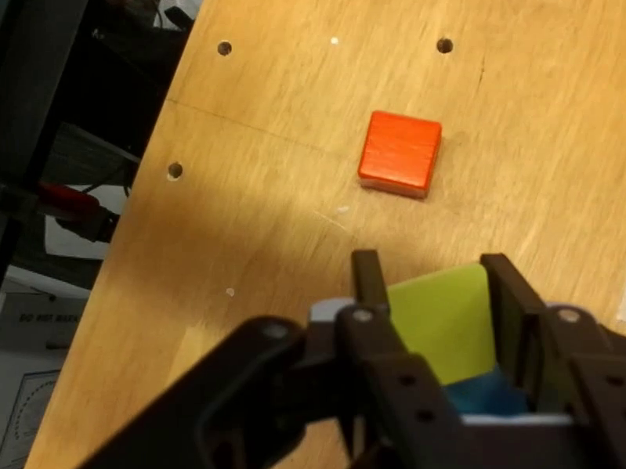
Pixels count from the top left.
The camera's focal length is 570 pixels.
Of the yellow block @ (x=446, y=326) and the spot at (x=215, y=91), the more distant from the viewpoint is the spot at (x=215, y=91).
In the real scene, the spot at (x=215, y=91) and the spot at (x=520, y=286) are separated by 259 millimeters, point to point.
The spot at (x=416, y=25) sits 332 millimeters from the camera.
